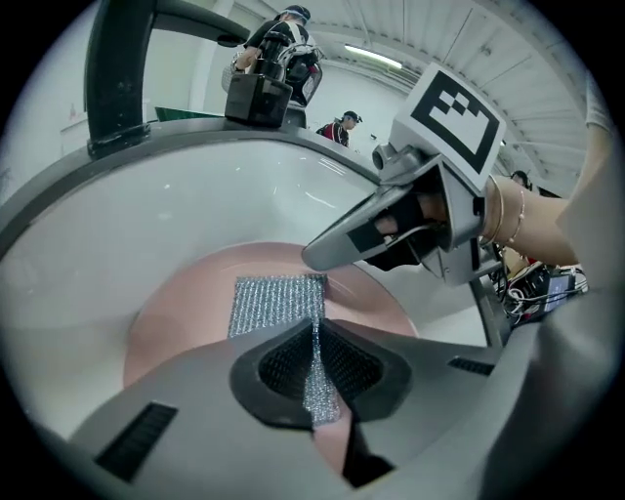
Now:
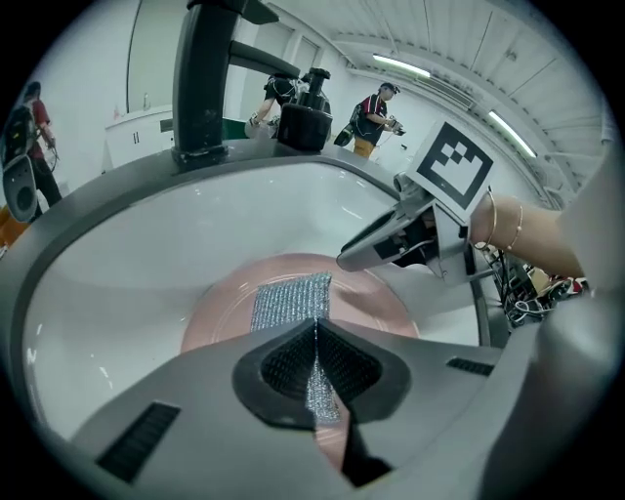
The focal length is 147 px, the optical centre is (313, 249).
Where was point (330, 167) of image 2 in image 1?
[290, 146]
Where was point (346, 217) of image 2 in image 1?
[313, 204]
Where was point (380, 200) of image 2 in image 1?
[353, 184]
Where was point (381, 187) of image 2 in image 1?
[353, 168]
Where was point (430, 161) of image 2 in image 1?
[427, 106]
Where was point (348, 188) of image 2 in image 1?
[313, 171]
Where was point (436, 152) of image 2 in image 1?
[433, 98]
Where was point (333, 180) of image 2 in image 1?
[295, 161]
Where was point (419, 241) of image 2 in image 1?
[412, 227]
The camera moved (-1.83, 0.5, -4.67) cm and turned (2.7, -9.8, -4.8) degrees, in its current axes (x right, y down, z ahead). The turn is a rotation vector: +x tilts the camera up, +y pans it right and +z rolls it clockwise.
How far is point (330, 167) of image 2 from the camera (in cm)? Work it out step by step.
In image 1: (290, 146)
Lens distortion: too large to triangulate
Depth ≈ 24.8 cm
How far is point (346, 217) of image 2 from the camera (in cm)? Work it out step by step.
In image 1: (313, 204)
Lens distortion: small
Corrected for the turn = (313, 204) rotated by (-2.7, 9.8, 4.8) degrees = (342, 212)
Disparity in y = 212 - 217 = -5 px, too small to triangulate
Depth ≈ 26.7 cm
